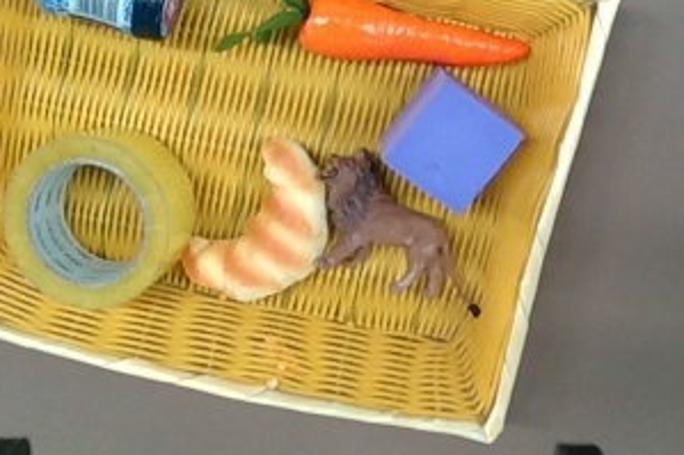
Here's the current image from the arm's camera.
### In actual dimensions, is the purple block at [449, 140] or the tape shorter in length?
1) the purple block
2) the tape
1

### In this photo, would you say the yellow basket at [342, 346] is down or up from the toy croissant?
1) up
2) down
2

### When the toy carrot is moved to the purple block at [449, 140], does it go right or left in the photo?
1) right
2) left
1

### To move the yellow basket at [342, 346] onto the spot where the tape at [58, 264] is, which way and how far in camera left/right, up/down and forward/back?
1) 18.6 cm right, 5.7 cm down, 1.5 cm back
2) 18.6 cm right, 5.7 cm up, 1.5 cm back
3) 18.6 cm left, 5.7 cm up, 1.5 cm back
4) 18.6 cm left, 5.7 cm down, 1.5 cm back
3

